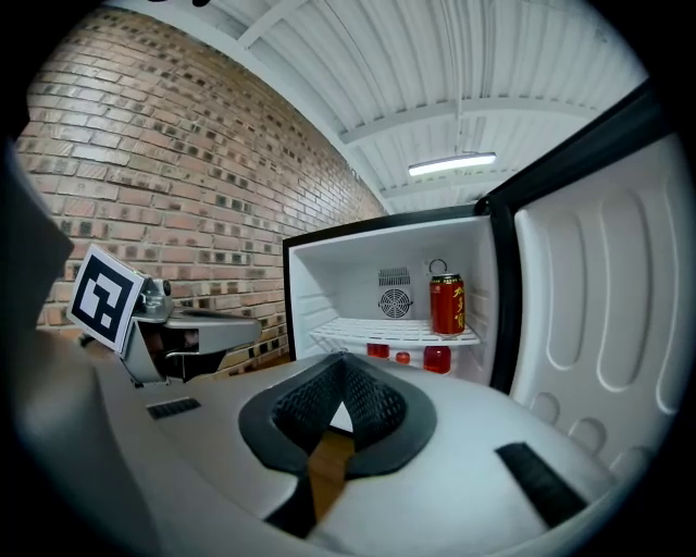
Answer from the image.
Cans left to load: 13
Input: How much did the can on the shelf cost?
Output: I can't tell the can's price from the photo.
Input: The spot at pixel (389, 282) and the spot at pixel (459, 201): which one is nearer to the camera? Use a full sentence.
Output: Measured from the camera, the closer of the spot at pixel (389, 282) and the spot at pixel (459, 201) is the spot at pixel (389, 282).
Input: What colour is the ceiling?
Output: The ceiling is white.
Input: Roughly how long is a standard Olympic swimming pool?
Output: An Olympic swimming pool is 50 metres long.
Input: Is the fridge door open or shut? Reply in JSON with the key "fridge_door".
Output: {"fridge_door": "open"}
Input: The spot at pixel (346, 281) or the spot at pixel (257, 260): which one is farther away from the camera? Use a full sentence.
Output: As for the spot at pixel (346, 281) and the spot at pixel (257, 260), the farther away is the spot at pixel (257, 260).
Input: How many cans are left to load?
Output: 13 cans
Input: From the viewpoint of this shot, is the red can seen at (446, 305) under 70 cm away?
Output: Yes
